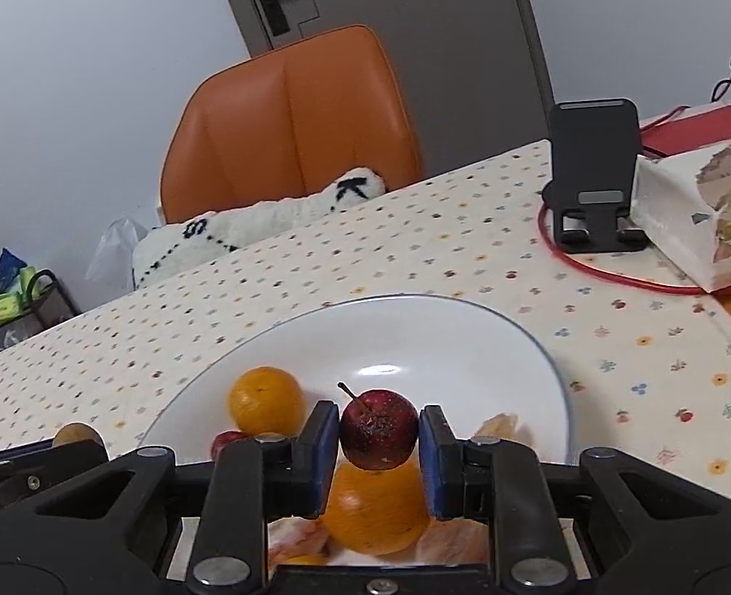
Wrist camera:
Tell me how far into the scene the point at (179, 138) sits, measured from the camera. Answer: 851 mm
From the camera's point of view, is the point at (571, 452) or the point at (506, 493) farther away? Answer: the point at (571, 452)
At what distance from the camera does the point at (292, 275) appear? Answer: 446 mm
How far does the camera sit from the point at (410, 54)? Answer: 1559 mm
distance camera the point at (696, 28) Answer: 771 mm
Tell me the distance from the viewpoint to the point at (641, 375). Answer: 230 mm
